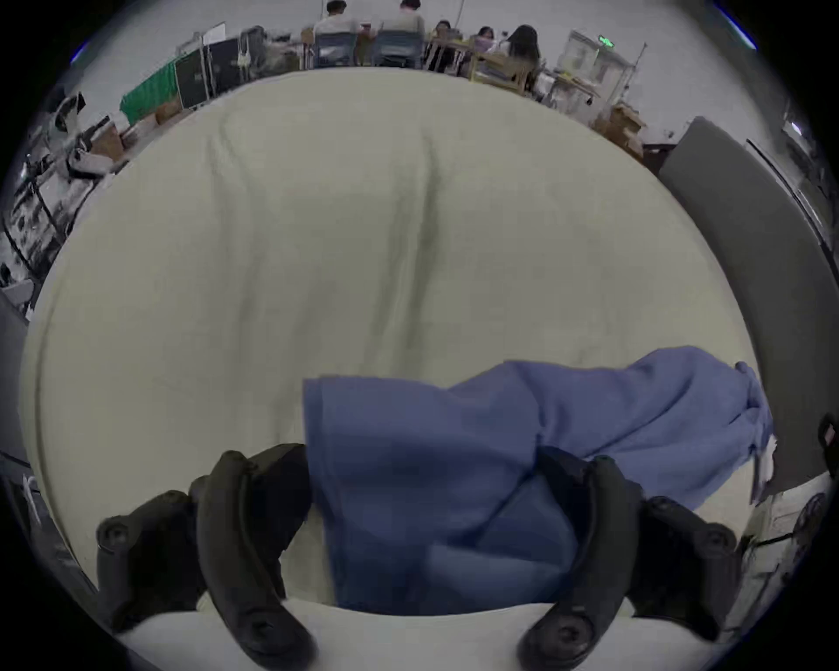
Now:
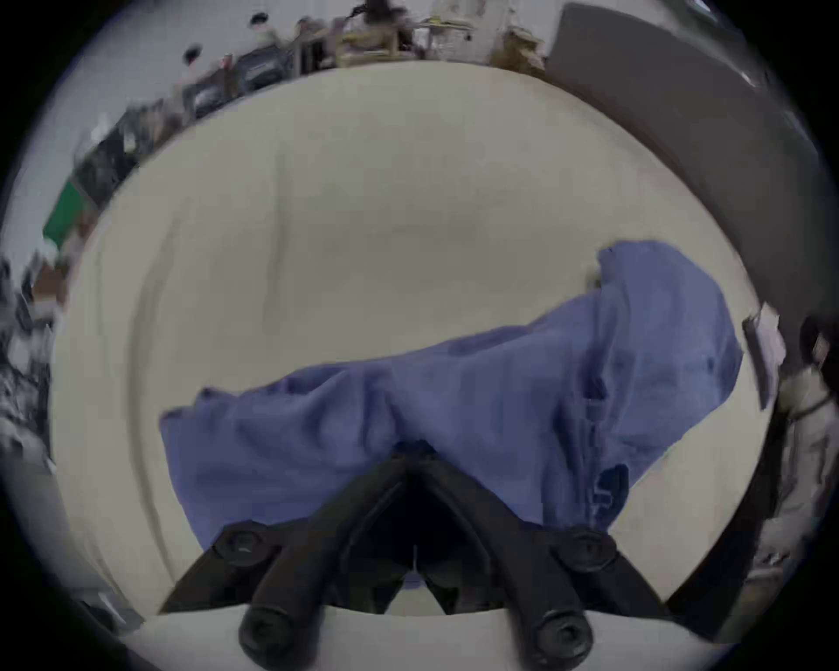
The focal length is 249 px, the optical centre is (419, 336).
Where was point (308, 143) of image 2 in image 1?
[571, 170]
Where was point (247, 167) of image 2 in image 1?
[516, 147]
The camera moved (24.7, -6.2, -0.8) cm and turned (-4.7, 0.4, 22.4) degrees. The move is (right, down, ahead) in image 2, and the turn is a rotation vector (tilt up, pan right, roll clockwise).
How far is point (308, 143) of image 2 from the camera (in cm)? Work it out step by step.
In image 1: (571, 170)
Lens distortion: too large to triangulate
Depth ≈ 23.9 cm
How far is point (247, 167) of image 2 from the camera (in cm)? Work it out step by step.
In image 1: (516, 147)
Lens distortion: too large to triangulate
Depth ≈ 22.9 cm
